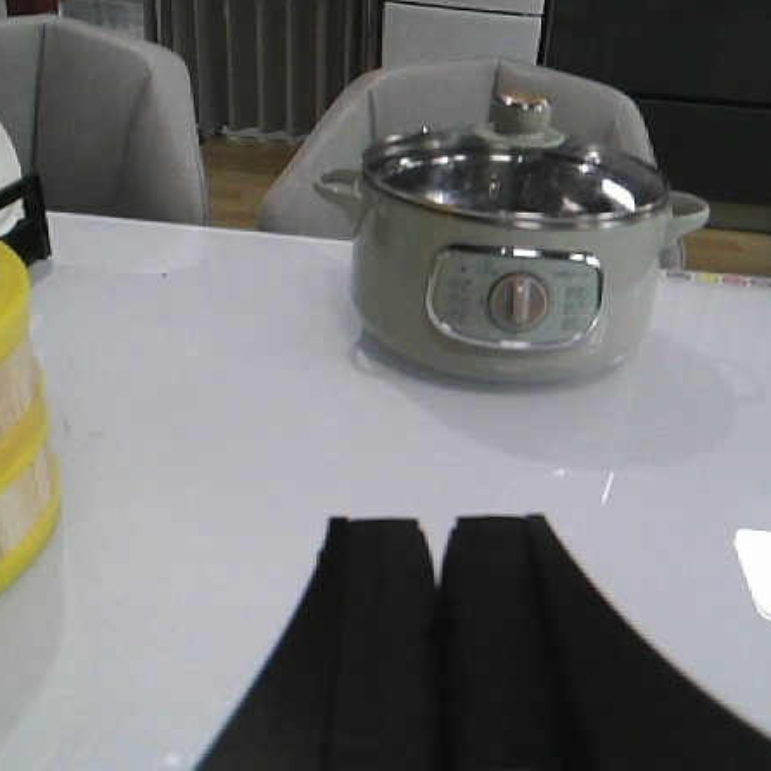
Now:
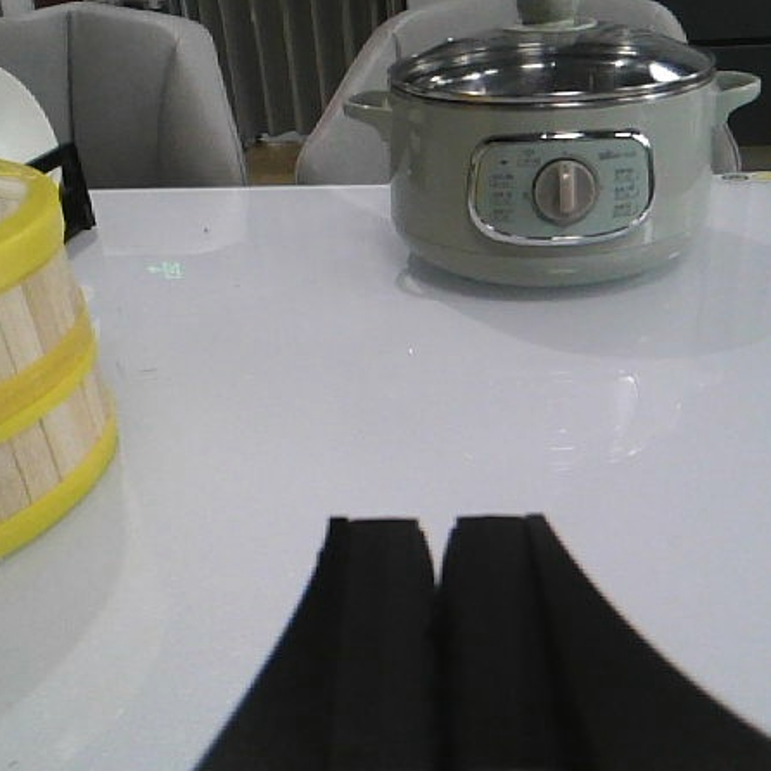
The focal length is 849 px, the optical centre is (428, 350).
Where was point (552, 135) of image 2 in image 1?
[511, 251]
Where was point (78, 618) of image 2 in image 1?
[9, 713]
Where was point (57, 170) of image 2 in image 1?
[19, 202]
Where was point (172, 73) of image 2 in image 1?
[143, 102]
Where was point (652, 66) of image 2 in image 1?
[612, 183]
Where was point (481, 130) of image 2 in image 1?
[444, 236]
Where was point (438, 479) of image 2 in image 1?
hidden
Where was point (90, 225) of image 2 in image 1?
[46, 255]
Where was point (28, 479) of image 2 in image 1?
out of view
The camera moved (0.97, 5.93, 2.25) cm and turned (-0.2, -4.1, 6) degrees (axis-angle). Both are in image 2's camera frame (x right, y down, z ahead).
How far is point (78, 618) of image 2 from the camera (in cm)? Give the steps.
Same point in image 1: (9, 713)
Lens distortion: small
Without the rotation = (9, 713) rotated by (0.2, 4.1, -6) degrees = (121, 736)
Disparity in y = 736 − 618 = 118 px
Pixels from centre = 736 − 350 = 386 px
Depth = (focal length × move down − pixels from centre × move ahead) / disparity = (849 × 5.93 − 386 × 2.25) / 118 = (5034.57 − 868.5) / 118 = 4166.07 / 118 = 35.3 cm
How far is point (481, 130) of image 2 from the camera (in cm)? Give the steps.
Same point in image 1: (444, 236)
Lens distortion: small
Without the rotation = (444, 236) rotated by (0.2, 4.1, -6) degrees = (493, 228)
Disparity in y = 228 − 130 = 98 px
Pixels from centre = 228 − 350 = -122 px
Depth = (focal length × move down − pixels from centre × move ahead) / disparity = (849 × 5.93 − (-122) × 2.25) / 98 = (5034.57 − (-274.5)) / 98 = 5309.07 / 98 = 54.2 cm
